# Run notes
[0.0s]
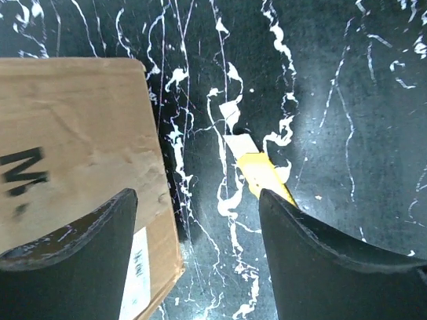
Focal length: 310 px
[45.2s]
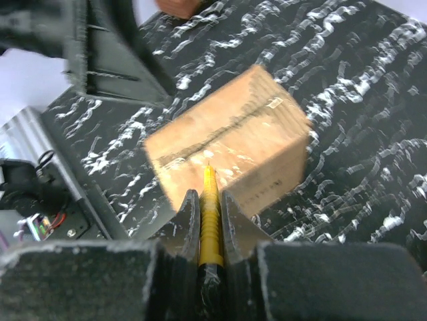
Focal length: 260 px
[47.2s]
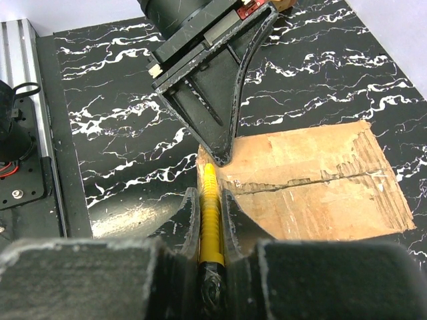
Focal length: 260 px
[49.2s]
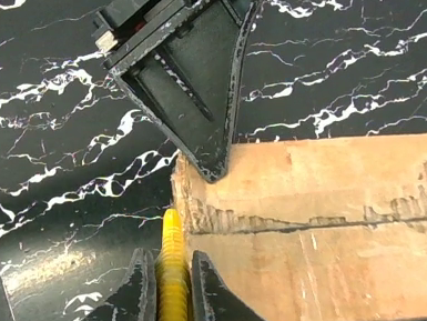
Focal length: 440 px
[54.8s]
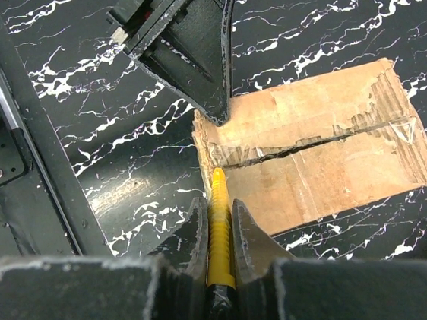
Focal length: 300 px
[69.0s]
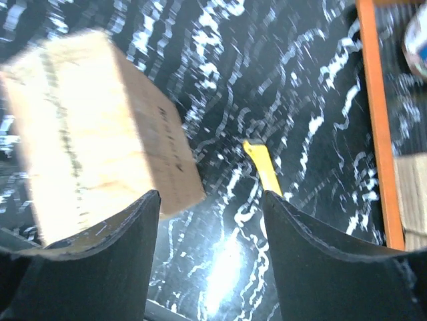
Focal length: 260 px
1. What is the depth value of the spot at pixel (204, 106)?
42.7 centimeters
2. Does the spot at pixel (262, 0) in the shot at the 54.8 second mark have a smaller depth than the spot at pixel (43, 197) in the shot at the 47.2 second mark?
no
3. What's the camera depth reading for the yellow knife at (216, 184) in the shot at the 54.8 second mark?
16.3 centimeters
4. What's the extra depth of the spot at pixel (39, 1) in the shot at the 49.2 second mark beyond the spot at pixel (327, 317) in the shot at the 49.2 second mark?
33.9 centimeters
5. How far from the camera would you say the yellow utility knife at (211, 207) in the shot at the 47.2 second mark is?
12.7 centimeters
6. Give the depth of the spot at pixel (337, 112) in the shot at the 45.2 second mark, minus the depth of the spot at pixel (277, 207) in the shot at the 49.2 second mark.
25.1 centimeters
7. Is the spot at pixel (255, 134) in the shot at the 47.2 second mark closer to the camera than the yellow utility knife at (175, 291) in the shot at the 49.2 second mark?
no
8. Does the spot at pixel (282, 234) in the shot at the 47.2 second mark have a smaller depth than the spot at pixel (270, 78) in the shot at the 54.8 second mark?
yes
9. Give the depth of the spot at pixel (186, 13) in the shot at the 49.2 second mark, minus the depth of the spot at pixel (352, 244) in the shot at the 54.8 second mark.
-21.4 centimeters
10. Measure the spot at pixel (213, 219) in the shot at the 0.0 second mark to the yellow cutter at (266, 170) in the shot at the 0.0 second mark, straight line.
6.3 centimeters
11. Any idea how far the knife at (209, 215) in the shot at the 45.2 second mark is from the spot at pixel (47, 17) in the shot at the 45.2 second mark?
22.3 centimeters
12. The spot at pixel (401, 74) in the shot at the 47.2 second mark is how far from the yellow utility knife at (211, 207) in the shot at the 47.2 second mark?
65.6 centimeters
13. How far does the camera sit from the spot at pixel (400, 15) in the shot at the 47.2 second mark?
56.3 centimeters
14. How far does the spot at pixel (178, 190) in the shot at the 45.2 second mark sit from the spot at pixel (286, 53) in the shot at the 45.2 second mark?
42.8 centimeters
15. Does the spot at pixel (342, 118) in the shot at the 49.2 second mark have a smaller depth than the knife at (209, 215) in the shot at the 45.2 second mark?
no
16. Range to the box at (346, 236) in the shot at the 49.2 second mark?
23.1 centimeters
